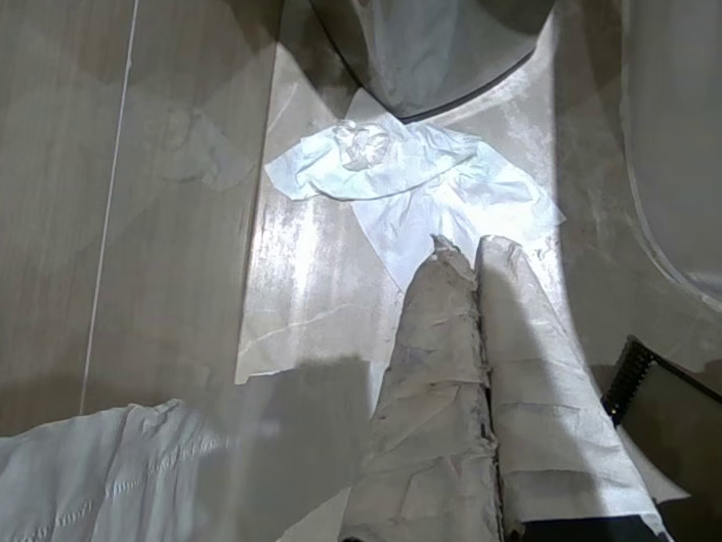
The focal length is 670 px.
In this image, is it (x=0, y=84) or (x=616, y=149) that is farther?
(x=616, y=149)

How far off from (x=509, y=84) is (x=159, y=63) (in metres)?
0.360

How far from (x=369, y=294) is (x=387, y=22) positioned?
0.261 m

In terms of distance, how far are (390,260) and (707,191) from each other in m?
0.274

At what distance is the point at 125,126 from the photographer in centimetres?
36.9

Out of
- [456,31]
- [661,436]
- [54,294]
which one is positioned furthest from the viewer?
[661,436]

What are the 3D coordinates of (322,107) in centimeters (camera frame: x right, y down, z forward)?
(-3.5, -15.5, 64.4)

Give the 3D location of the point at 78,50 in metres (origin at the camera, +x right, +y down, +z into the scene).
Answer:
(-0.129, -0.101, 0.319)

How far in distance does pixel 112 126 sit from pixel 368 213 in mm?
301

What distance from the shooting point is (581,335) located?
2.034ft

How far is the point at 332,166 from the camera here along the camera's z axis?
62.7 cm

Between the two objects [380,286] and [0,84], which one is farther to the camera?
[380,286]

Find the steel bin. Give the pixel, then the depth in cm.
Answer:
(427,16), 42.1 cm

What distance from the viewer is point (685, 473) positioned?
0.595m

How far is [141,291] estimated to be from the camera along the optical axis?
0.412 meters

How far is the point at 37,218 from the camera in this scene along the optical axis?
0.304 metres

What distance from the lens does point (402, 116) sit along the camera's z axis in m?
0.620

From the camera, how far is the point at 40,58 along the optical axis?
11.50 inches
